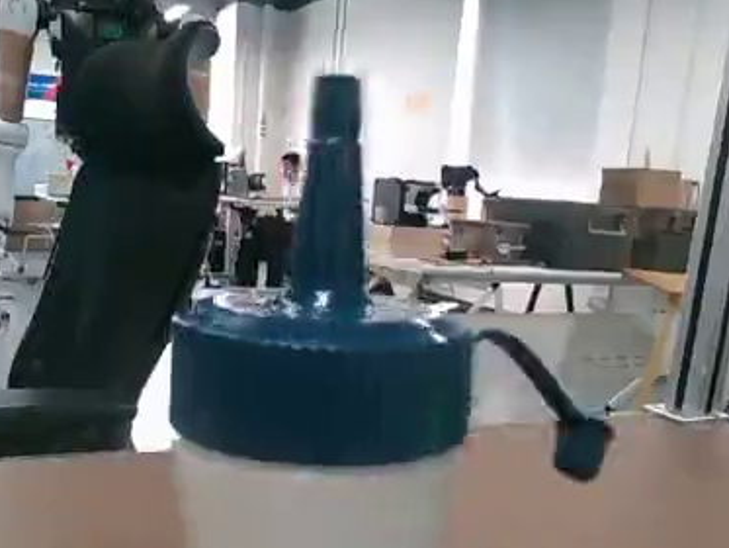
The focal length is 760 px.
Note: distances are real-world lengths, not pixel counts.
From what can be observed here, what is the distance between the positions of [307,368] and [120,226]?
42.71 inches

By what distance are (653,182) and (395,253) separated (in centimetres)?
117.0

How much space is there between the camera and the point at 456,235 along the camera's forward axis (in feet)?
8.06

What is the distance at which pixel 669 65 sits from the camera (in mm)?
4426

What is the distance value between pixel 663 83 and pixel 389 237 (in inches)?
109.12

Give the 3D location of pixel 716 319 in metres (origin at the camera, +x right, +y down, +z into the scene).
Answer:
(0.330, 0.044, 0.707)

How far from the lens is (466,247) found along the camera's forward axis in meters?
2.47

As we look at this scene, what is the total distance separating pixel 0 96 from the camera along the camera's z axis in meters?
1.83

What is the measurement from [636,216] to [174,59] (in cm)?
209.2

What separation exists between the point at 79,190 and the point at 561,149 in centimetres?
429.0

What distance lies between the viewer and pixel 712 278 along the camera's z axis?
27.83 inches

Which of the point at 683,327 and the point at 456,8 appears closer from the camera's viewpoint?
the point at 683,327

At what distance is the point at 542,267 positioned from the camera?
259.1 cm

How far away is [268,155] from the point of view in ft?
21.78

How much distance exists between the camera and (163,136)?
3.540 feet

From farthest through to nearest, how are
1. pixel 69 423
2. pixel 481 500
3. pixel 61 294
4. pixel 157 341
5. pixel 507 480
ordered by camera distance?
pixel 61 294, pixel 157 341, pixel 69 423, pixel 507 480, pixel 481 500

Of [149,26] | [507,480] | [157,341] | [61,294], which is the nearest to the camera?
[507,480]

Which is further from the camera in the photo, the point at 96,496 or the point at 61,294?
the point at 61,294

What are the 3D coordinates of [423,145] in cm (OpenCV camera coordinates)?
(46.9, -101.3, 620.7)

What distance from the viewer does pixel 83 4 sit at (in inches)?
71.92

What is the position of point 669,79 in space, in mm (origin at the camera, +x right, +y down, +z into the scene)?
(1731, -1095, 4416)

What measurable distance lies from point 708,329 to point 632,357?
7.495 feet

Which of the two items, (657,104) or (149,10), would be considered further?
(657,104)
